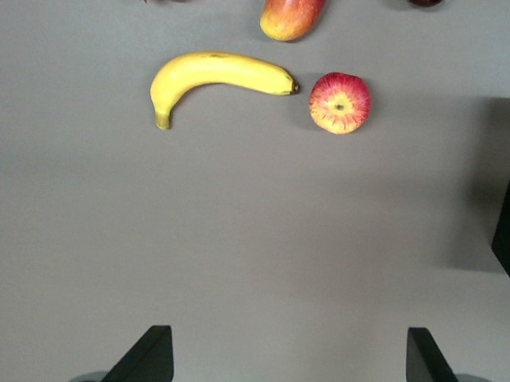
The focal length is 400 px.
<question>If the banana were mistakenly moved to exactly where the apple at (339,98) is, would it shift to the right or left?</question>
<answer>right</answer>
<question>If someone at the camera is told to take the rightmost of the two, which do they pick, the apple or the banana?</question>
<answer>the apple</answer>
